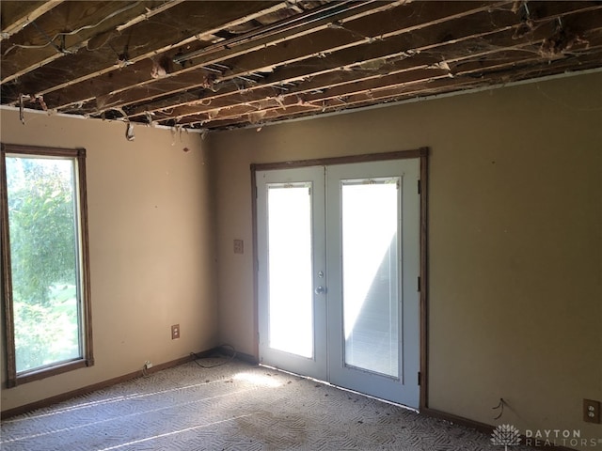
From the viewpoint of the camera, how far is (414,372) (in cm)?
344

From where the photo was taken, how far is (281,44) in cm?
236

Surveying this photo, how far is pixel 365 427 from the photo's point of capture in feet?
10.6

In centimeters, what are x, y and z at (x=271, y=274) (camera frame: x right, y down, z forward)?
(-28, 46, 434)

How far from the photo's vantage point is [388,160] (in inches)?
137

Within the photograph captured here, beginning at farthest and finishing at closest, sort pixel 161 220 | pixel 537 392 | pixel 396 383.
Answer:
pixel 161 220, pixel 396 383, pixel 537 392

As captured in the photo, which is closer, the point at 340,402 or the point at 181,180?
the point at 340,402

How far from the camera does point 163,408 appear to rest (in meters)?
3.55

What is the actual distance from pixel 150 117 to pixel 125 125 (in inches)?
12.0

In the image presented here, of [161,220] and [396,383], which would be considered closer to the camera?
[396,383]

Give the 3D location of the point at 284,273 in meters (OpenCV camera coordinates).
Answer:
(-0.15, 0.44, 4.23)

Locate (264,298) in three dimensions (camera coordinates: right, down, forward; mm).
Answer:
(-344, 693, 4387)

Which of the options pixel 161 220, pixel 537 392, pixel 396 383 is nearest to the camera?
pixel 537 392

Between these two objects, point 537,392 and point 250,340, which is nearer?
point 537,392

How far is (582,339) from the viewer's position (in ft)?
9.00

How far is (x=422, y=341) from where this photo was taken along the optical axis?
3.38 meters

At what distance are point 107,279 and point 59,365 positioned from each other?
75cm

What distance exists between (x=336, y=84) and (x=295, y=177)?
1375 mm

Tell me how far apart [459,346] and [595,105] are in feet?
5.71

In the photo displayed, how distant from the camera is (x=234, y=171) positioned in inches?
179

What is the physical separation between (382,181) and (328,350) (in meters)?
1.52

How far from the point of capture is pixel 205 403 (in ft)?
11.9

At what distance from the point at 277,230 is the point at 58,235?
1803 mm
